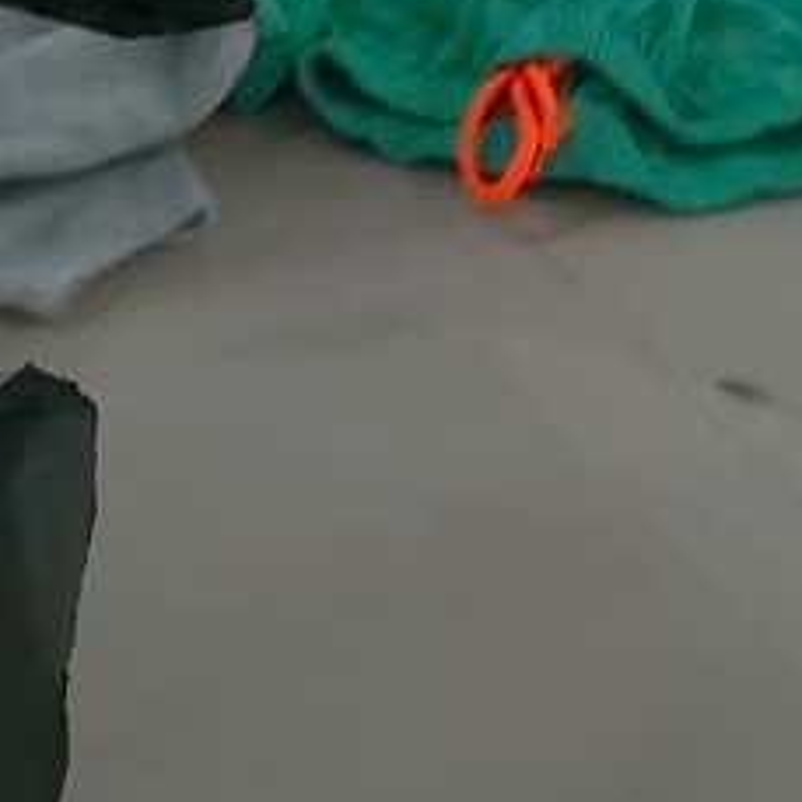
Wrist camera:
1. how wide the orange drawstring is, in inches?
1.3
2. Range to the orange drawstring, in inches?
16.7
